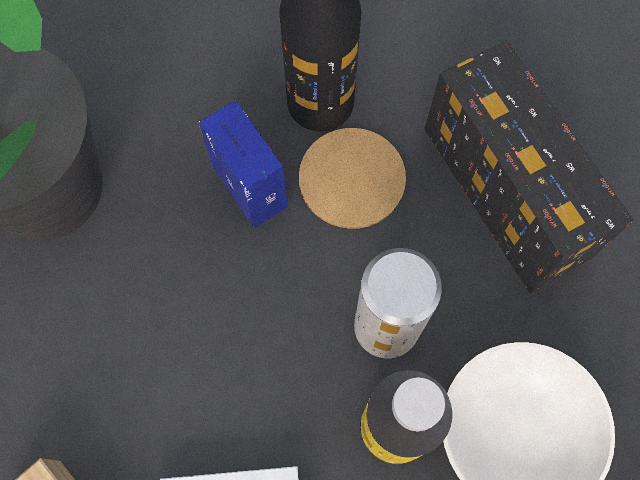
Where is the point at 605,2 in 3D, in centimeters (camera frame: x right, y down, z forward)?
(26.6, -22.1, 75.1)

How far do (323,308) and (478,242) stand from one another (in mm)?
142

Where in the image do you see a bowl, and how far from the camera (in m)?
(528, 417), 0.629 m

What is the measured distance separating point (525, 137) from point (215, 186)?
26.3 centimetres

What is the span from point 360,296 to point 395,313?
1.38 inches

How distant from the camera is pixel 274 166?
603mm

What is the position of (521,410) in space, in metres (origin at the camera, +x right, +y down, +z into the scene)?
(0.158, 0.134, 0.631)

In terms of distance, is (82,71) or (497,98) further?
(82,71)

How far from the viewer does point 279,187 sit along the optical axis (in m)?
0.64

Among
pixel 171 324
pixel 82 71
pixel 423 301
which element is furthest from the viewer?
pixel 82 71

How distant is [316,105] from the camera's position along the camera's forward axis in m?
0.67

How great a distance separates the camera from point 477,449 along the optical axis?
2.040 ft

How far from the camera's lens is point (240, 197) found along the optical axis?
645mm

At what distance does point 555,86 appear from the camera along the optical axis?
724 millimetres

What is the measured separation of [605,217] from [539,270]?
6.8cm

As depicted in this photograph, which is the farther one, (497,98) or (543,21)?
(543,21)

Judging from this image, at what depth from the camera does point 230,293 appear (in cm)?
66.5

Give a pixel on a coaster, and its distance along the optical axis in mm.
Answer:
[352,178], 692 mm

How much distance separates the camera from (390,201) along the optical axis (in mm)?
686
